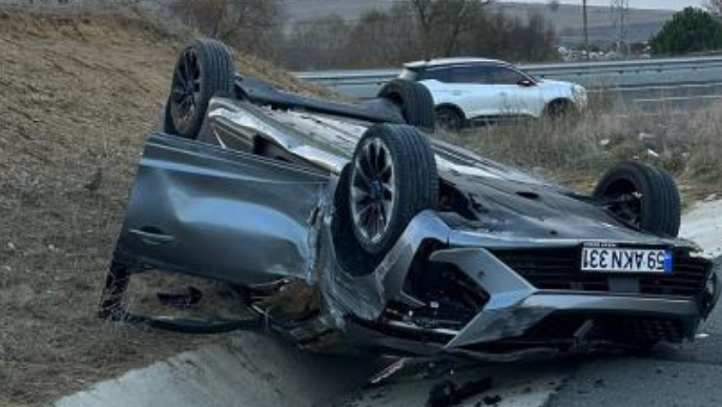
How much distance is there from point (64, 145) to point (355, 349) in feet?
19.0

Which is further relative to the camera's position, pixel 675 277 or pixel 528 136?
pixel 528 136

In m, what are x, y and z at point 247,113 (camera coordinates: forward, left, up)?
(7.84, 0.71, 0.57)

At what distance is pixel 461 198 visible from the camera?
6.39 metres

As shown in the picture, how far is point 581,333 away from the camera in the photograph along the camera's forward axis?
241 inches

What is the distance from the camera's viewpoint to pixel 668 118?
18.8m

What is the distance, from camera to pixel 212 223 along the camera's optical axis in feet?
22.1

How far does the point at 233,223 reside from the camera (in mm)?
6689

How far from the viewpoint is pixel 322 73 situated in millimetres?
35954

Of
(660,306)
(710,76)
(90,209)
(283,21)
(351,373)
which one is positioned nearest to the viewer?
(660,306)

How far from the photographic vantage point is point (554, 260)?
5.92m

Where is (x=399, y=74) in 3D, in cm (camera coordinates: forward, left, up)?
(2738, -86, 285)

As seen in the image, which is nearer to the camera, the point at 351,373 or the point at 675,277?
the point at 675,277

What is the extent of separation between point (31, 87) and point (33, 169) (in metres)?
2.89

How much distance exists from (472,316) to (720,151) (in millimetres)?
11203

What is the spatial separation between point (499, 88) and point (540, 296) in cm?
1736

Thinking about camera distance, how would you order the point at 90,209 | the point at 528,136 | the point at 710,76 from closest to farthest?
the point at 90,209
the point at 528,136
the point at 710,76

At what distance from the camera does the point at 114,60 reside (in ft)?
54.0

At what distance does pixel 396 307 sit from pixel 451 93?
1680cm

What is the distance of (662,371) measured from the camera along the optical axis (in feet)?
20.9

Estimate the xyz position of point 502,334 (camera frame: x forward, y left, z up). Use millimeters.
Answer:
(5820, -663, -613)

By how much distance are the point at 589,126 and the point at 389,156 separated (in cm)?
1279
